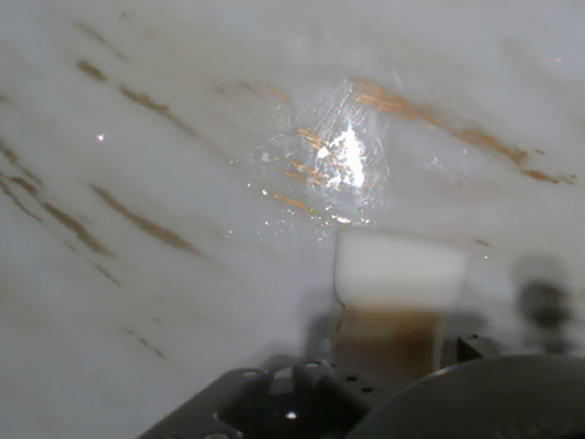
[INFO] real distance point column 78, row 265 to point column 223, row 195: 3.6 inches
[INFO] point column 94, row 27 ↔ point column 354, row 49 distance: 5.9 inches
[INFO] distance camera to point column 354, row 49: 12.2 inches
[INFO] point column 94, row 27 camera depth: 12.6 inches
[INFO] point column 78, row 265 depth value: 12.6 inches
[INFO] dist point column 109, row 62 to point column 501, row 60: 8.7 inches
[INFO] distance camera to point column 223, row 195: 12.3 inches
